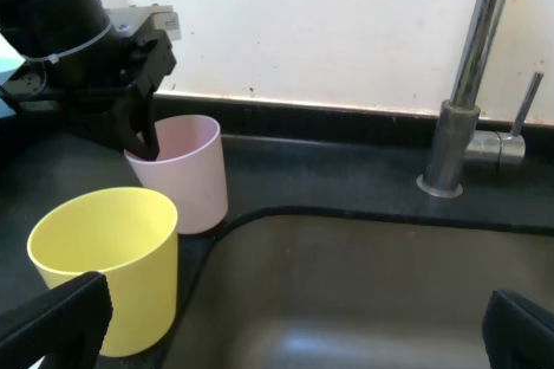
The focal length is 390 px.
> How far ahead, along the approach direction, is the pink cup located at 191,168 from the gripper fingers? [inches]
7.4 in
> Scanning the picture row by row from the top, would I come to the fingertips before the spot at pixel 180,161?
No
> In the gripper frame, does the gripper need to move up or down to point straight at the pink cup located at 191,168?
Down
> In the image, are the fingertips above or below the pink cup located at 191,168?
Below
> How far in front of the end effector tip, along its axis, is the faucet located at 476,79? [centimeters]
28.8 cm
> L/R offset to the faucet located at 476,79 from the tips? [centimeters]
Right 16.2 cm
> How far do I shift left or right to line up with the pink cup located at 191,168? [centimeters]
Left 8.3 cm
